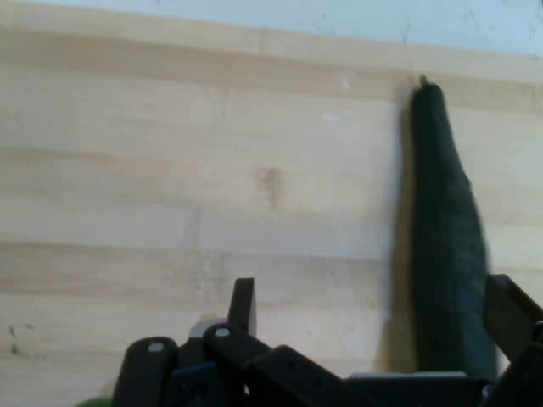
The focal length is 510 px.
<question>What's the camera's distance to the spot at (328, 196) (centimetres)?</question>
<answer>Approx. 26.7 centimetres.</answer>
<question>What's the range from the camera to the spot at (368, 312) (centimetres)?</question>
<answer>Approx. 24.4 centimetres.</answer>
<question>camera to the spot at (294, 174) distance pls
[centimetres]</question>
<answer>Approx. 26.9 centimetres.</answer>
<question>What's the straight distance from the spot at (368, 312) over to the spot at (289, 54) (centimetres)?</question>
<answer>Approx. 15.4 centimetres.</answer>
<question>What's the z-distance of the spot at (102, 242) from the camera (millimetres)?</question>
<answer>Approx. 240 millimetres.</answer>
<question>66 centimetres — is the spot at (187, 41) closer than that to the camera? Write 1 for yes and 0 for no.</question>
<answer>1</answer>
